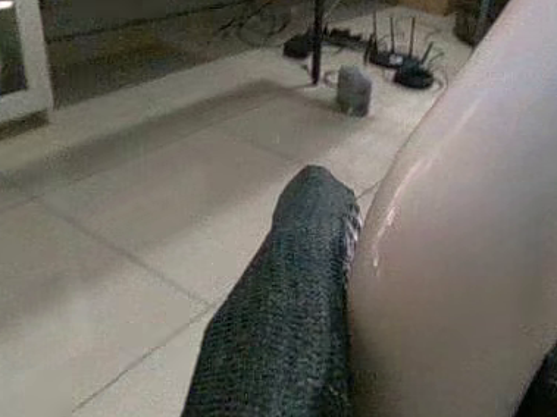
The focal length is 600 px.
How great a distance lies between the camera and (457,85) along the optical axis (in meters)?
0.061

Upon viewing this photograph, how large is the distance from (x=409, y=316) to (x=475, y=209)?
0.013m

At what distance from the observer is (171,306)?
100.5cm

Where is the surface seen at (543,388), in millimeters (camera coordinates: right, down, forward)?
(27, 18, 59)

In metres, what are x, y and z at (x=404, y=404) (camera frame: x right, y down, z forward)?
(0.013, 0.020, 0.063)

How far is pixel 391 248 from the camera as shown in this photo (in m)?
0.061

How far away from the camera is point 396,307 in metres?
0.061

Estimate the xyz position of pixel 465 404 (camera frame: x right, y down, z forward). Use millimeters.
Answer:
(19, 20, 60)

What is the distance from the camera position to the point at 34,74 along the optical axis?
56.56 inches

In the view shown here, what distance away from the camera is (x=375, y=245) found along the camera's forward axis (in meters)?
0.063

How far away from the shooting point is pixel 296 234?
0.244 feet

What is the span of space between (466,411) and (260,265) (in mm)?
28

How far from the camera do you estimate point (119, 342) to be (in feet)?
3.102

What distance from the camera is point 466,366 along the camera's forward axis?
0.059 meters
